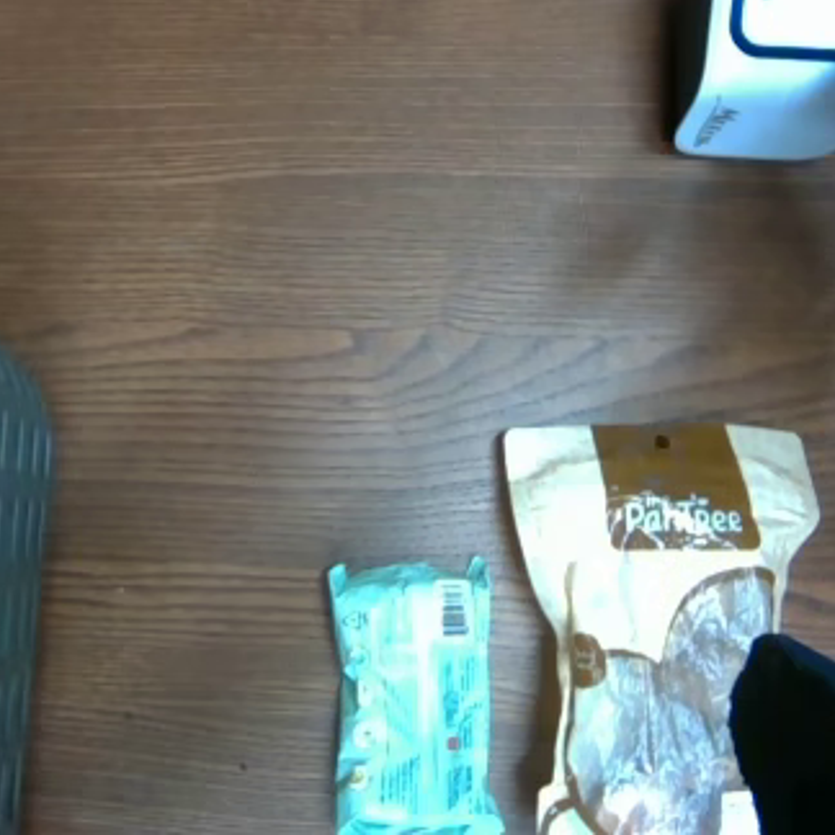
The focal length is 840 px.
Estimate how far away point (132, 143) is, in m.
0.461
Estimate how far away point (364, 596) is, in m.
0.397
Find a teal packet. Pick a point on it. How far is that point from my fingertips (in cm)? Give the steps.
Where the fingertips would meet: at (325, 671), depth: about 9.5 cm
Teal packet: at (413, 612), depth: about 39.3 cm
Forward = object depth - fingertip depth = 39.3 - 9.5 = 29.8 cm
Right of the fingertips: about 3.8 cm
Down from the fingertips: about 7.8 cm
Distance = sqrt(forward^2 + right^2 + down^2) = sqrt(29.8^2 + 3.8^2 + 7.8^2) = 31.0 cm
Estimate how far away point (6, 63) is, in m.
0.471
